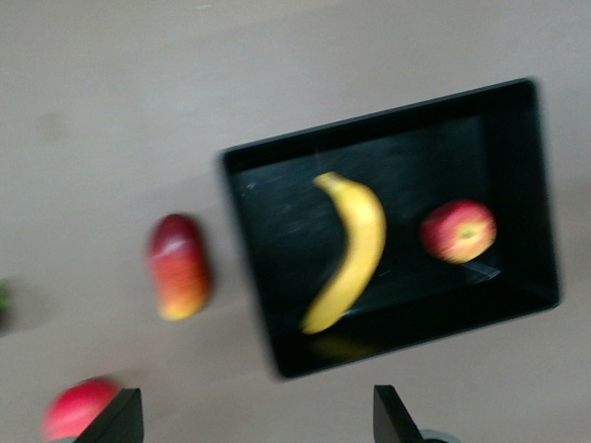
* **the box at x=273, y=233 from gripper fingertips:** 323 mm
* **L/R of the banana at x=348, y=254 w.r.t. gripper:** Right
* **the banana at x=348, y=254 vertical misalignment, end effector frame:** Up by 28 mm
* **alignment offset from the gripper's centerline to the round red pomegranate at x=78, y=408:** Left by 226 mm and down by 145 mm
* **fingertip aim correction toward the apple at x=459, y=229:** Right by 201 mm and up by 59 mm
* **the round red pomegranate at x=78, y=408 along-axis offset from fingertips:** 266 mm
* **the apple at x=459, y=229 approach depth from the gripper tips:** 271 mm
